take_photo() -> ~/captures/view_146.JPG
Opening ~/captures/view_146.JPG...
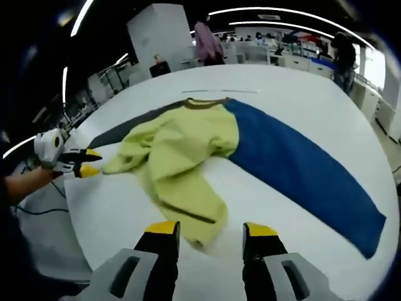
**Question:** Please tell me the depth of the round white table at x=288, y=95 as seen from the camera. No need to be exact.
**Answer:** approx. 31 centimetres

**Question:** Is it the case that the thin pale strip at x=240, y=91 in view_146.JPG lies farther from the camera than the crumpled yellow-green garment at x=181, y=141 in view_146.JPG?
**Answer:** yes

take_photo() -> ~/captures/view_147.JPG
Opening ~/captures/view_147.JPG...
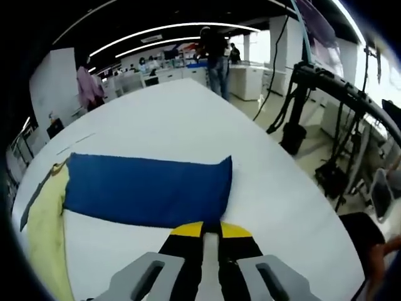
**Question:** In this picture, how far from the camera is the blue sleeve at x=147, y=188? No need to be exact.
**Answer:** approx. 16 centimetres

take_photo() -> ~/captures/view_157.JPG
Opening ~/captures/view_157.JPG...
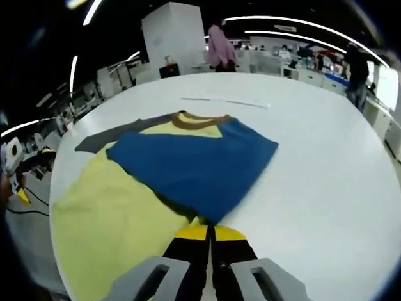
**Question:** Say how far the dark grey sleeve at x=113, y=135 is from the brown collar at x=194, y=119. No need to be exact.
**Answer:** approx. 25 centimetres

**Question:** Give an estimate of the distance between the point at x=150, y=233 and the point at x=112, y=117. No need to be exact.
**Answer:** approx. 60 centimetres

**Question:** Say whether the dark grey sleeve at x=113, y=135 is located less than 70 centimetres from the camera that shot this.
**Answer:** yes

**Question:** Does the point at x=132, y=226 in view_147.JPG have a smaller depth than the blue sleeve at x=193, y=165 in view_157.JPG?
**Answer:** yes

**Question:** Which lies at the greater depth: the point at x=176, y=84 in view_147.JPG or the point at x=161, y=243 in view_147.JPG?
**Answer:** the point at x=176, y=84 in view_147.JPG

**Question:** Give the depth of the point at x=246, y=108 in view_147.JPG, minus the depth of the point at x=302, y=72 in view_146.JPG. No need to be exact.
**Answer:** 168 centimetres

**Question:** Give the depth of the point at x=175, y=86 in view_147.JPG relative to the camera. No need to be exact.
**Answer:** approx. 64 centimetres

